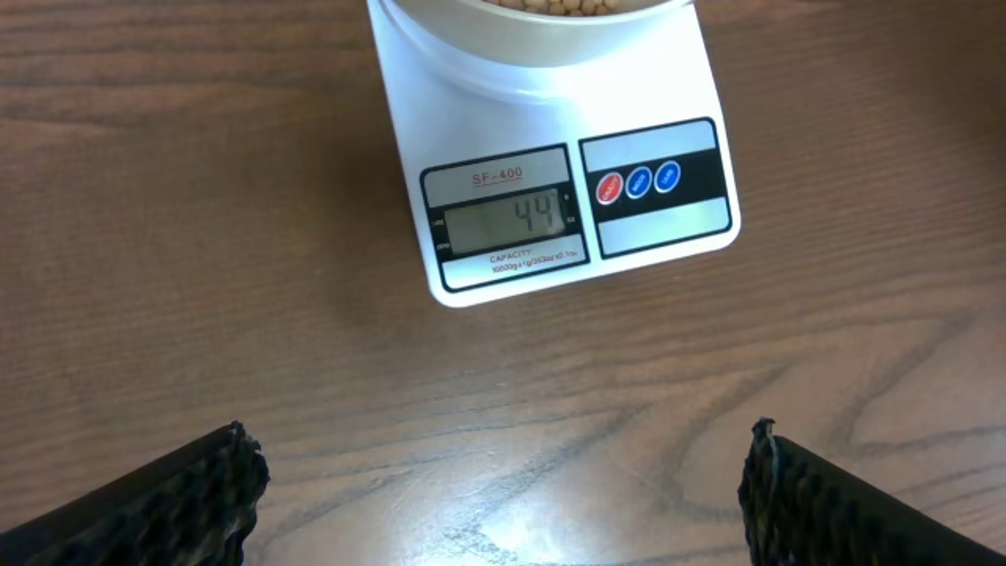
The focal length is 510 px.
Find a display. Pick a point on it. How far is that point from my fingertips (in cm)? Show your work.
Where the fingertips would meet: pixel (502, 464), depth ~ 9.5 cm
Display: pixel (497, 222), depth ~ 22.5 cm
Forward = object depth - fingertip depth = 22.5 - 9.5 = 13.0 cm
Right of the fingertips ~ -0.3 cm
Down from the fingertips ~ -6.0 cm
Distance = sqrt(forward**2 + right**2 + down**2) = sqrt(13.0**2 + (-0.3)**2 + (-6.0)**2) = 14.3 cm
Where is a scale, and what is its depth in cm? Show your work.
Position in the image: (568, 167)
Opposite edges: (401, 156), (713, 89)
Size in the image = sqrt((713 - 401)**2 + (156 - 89)**2) = 319 px
Actual size ~ 14.8 cm
Distance from the camera = focal length * actual size / size in the image = 510 * 14.8 / 319 = 23.7 cm
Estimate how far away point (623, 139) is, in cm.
23.3
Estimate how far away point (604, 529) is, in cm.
23.8
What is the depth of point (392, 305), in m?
0.23
